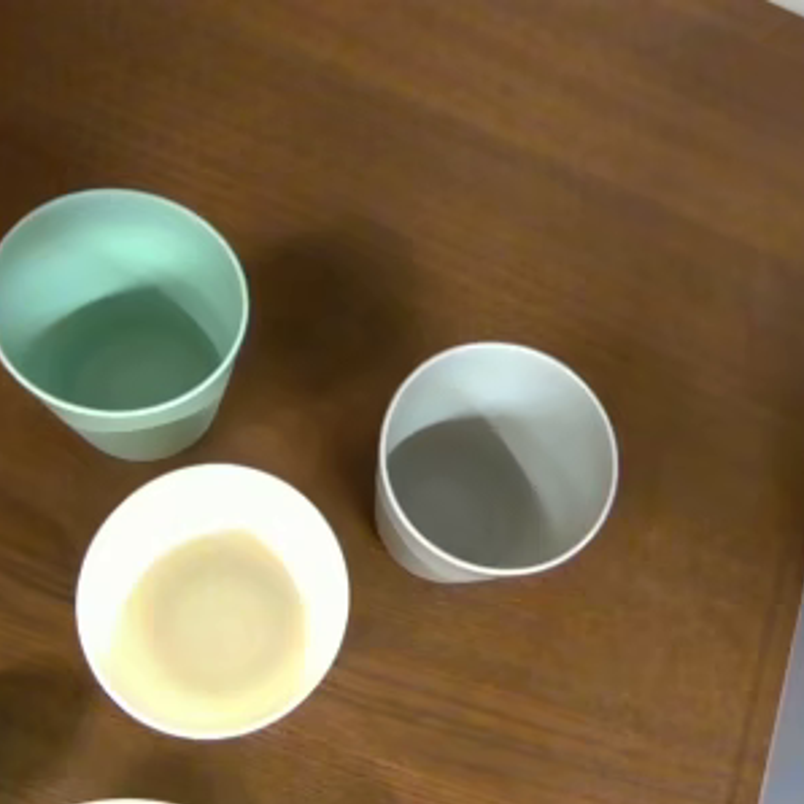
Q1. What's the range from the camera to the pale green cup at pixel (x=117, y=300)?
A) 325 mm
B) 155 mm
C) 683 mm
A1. A) 325 mm

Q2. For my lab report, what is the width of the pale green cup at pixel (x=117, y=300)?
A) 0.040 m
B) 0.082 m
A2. B) 0.082 m

